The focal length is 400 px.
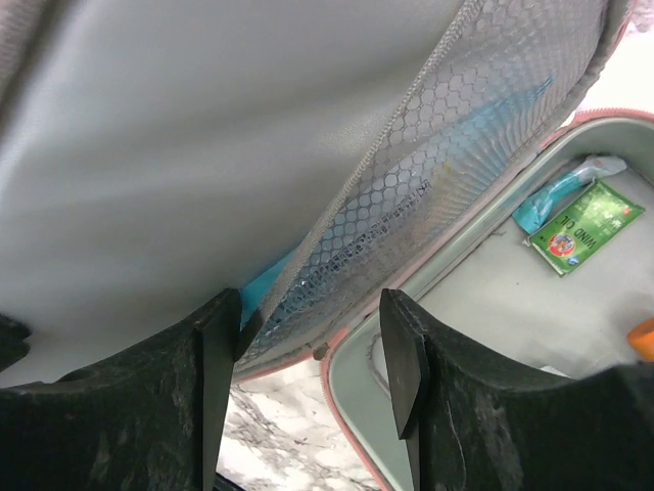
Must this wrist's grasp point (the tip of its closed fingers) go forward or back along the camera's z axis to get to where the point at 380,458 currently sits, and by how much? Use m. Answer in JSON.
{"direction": "forward", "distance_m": 0.109}

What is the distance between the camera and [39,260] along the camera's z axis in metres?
0.082

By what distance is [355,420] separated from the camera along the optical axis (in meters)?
0.270

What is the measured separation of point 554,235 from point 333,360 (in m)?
0.167

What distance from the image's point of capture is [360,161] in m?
0.112

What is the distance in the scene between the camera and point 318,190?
11.3 centimetres

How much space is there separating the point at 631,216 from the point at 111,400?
11.55 inches

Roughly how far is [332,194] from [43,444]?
87 millimetres

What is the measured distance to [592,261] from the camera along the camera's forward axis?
0.267 m

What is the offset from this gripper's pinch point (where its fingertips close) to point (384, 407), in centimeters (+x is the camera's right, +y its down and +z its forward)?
(4.9, 10.4, 15.8)

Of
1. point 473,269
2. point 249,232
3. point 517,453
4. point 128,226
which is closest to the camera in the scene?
point 517,453

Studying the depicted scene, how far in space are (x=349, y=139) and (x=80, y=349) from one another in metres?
0.093

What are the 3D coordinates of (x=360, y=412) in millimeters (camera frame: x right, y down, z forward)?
(22, 115, 279)

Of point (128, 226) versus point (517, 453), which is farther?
point (128, 226)

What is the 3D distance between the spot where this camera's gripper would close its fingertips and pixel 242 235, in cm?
4.5

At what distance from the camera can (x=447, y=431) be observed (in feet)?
0.237

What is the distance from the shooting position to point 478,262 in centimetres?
30.0

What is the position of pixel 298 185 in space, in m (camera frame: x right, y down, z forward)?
(-0.008, -0.017, 0.108)

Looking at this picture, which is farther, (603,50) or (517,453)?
(603,50)

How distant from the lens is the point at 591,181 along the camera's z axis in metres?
0.259

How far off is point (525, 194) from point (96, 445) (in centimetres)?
28.2

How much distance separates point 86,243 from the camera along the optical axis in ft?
0.282

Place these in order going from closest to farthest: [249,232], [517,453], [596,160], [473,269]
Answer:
[517,453] < [249,232] < [596,160] < [473,269]

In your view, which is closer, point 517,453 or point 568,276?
point 517,453

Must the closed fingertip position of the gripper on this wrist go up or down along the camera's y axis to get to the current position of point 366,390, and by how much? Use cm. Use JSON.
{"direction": "down", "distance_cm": 9.0}

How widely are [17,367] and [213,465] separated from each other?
57mm

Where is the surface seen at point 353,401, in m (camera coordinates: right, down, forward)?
(0.017, 0.108, 0.281)
